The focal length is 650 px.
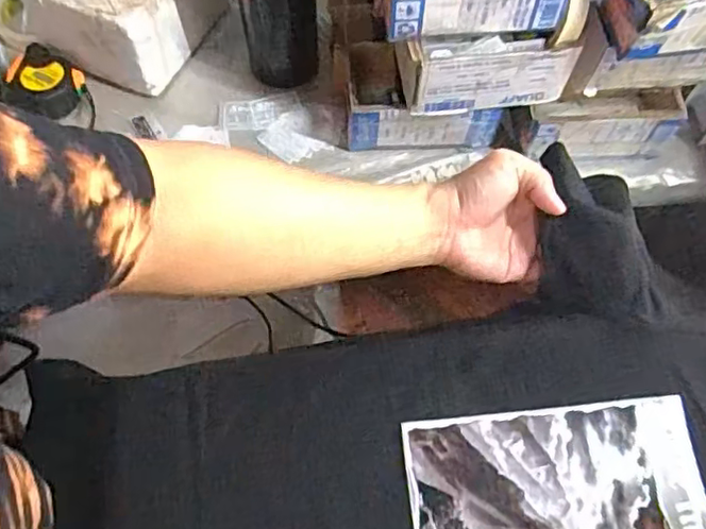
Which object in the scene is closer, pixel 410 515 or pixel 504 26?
pixel 410 515

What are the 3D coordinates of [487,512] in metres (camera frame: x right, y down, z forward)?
(0.087, 0.160, 0.435)

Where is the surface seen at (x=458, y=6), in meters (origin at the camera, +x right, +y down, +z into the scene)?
(0.088, -0.214, 0.527)

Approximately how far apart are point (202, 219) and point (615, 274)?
0.305 metres

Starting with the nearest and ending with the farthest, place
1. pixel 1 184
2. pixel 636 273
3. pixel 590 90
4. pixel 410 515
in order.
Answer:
pixel 1 184 < pixel 410 515 < pixel 636 273 < pixel 590 90

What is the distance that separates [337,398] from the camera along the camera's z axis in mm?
464

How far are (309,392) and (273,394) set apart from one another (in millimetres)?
25

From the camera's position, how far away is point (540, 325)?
18.79 inches

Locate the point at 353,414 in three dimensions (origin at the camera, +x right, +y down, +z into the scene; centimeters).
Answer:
(0.1, 10.4, 46.1)

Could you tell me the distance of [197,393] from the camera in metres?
0.468

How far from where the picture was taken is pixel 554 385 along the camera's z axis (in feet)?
1.527

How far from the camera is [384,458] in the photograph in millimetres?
451

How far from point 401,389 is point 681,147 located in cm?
45.6

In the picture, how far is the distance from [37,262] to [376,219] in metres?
0.234

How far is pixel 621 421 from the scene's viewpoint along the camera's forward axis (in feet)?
1.499

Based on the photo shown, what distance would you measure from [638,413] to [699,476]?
54 mm

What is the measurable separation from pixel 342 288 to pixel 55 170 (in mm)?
883

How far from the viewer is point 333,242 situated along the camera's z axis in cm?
43.7

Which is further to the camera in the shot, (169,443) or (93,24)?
(93,24)

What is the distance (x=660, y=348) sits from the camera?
47.4 cm

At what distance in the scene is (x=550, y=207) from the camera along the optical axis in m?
0.490

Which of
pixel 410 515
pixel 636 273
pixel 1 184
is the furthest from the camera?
pixel 636 273

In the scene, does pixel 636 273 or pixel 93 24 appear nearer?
pixel 636 273
